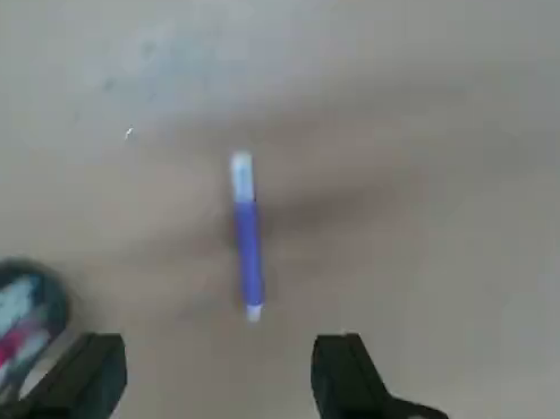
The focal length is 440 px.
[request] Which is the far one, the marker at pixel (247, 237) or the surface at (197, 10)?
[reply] The marker at pixel (247, 237).
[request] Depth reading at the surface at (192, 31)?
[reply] 30.4 centimetres.
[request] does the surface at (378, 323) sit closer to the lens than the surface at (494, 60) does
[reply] Nope.
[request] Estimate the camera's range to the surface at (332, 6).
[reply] 30.6 centimetres.
